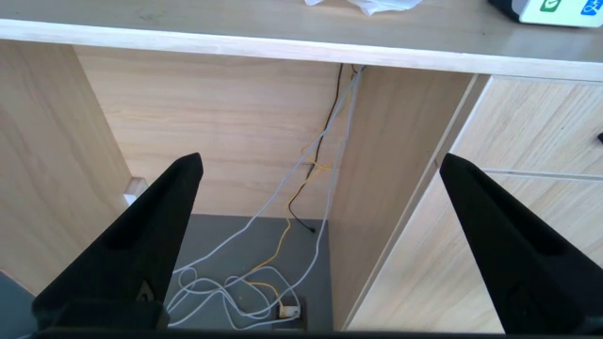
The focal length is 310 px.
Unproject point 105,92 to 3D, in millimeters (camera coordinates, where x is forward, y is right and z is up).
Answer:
(894, -568, 240)

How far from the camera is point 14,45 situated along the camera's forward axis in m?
0.65

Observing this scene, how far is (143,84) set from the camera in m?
0.87

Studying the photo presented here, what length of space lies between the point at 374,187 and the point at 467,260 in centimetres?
21.5

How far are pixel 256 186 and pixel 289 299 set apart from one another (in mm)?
416

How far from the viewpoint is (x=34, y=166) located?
27.91 inches

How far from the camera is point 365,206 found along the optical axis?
0.73 meters

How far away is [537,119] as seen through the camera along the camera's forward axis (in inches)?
12.88

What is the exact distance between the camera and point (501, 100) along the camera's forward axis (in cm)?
31.1

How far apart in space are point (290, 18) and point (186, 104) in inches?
27.21

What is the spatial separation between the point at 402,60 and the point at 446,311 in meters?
0.66

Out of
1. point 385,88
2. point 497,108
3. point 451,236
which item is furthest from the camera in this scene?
point 385,88

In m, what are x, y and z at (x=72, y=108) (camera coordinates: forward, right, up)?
(0.812, -0.602, 0.177)

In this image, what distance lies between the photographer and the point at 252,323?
3.432ft

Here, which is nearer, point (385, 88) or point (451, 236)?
point (451, 236)

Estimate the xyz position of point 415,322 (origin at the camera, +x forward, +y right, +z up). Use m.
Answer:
(0.790, 0.284, -0.367)

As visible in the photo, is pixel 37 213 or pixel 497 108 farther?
pixel 37 213

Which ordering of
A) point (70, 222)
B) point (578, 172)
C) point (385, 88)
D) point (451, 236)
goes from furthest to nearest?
point (70, 222) > point (385, 88) > point (451, 236) > point (578, 172)

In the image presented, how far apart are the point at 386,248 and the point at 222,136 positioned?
0.65m

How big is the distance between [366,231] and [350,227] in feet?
0.53

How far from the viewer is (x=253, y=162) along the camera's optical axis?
3.538ft

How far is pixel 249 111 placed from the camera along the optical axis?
0.93 m

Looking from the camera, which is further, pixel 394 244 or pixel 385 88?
pixel 385 88
